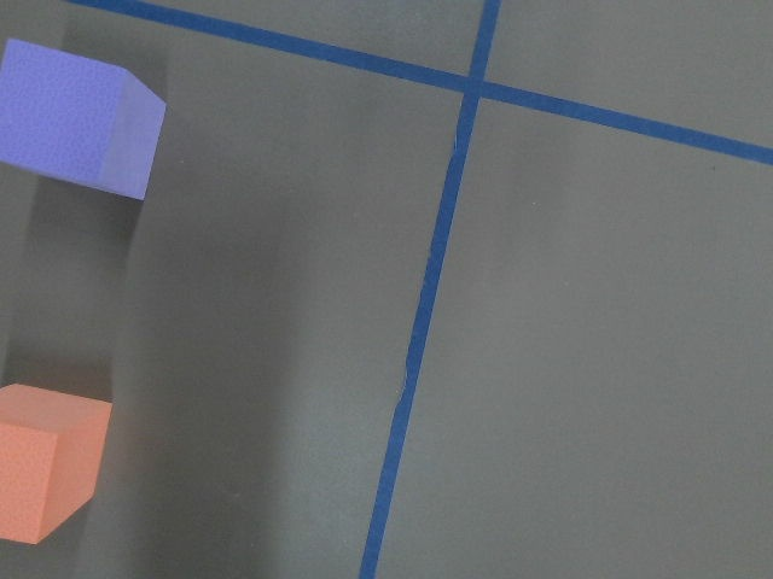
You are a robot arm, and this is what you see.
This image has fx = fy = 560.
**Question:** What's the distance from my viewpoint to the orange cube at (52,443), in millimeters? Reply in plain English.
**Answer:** From where the picture was taken, the orange cube at (52,443) is about 284 mm away.

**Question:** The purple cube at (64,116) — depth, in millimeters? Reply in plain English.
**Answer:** The purple cube at (64,116) has a depth from the camera of 280 mm.

